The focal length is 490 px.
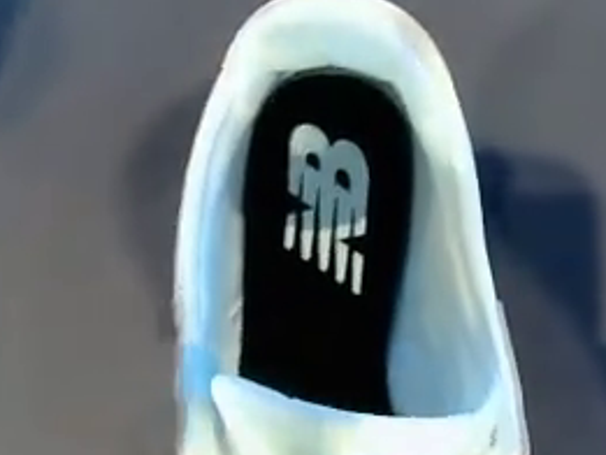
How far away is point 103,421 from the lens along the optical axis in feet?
0.754

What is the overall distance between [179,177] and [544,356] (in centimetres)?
19.2

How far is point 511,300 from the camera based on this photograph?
0.689ft

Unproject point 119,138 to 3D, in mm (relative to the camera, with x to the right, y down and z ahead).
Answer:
(-90, -46, 227)

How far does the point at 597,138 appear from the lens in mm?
205

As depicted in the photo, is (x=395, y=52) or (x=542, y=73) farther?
(x=542, y=73)

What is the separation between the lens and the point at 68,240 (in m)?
0.230

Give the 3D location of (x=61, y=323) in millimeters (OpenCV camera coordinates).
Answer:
(-128, 45, 231)

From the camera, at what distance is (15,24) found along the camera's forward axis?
0.770 ft

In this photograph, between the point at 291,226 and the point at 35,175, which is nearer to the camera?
the point at 291,226

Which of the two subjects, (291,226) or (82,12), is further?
(82,12)

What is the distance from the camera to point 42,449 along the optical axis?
0.769ft

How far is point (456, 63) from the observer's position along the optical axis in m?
0.212

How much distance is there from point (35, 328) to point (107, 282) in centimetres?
5.5

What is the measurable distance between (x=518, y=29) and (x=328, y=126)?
119 millimetres

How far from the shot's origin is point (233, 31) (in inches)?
8.73

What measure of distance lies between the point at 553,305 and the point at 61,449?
0.273m
